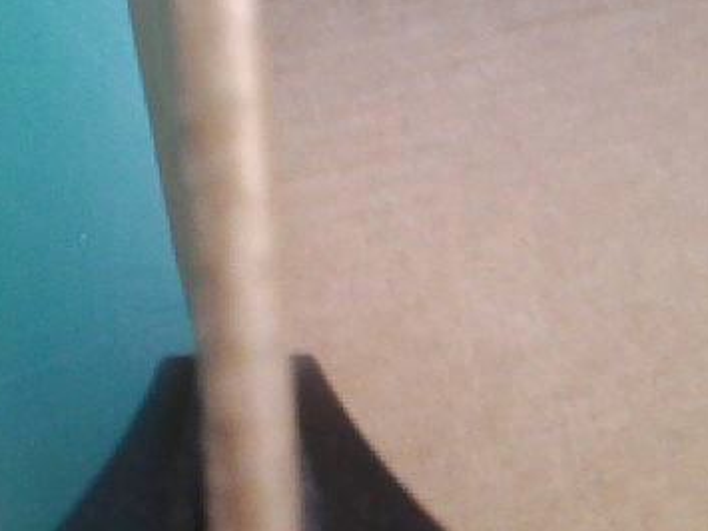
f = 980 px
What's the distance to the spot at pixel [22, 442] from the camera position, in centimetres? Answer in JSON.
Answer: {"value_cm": 26.4}
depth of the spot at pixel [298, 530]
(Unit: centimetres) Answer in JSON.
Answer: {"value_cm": 8.3}
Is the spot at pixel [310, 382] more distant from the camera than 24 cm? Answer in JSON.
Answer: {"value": false}
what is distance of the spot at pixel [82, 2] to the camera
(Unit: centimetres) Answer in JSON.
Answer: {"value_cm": 27.6}
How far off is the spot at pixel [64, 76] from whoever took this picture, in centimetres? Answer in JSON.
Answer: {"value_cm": 27.4}
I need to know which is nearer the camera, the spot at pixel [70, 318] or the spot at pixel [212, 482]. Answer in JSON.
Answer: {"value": "spot at pixel [212, 482]"}
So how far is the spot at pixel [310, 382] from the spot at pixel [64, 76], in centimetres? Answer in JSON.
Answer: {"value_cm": 19.4}
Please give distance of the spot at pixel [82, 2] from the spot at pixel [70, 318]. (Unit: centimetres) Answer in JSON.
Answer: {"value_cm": 9.2}
